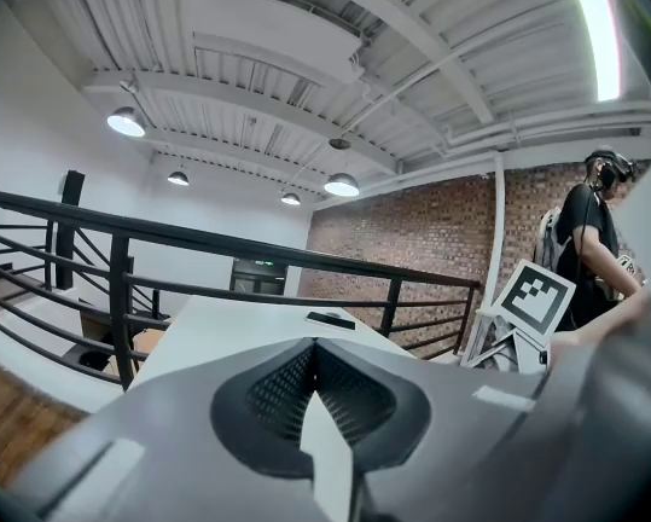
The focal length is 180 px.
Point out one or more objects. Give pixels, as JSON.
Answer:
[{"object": "person", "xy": [594, 224]}]

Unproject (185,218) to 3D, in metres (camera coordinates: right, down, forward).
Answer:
(-3.986, -1.183, 4.264)

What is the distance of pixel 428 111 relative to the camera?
174.3 cm

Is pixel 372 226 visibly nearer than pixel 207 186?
Yes

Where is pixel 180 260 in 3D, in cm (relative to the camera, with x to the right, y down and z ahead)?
(-424.8, 4.2, 444.8)

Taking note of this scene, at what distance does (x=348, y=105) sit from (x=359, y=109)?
0.16 m

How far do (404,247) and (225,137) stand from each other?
4.31 metres

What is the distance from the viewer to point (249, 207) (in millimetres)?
5080

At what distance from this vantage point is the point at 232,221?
492.7 cm

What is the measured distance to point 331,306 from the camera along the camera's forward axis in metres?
0.91

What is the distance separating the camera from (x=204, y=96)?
1.54 meters

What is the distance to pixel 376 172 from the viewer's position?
3818 mm

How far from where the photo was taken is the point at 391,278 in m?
1.09

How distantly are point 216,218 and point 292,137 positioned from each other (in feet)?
10.75

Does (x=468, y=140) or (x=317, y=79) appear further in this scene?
(x=468, y=140)

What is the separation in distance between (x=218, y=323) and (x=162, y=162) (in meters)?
6.21

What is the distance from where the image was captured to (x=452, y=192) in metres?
2.25

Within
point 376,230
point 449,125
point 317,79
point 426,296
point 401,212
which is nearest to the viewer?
point 317,79
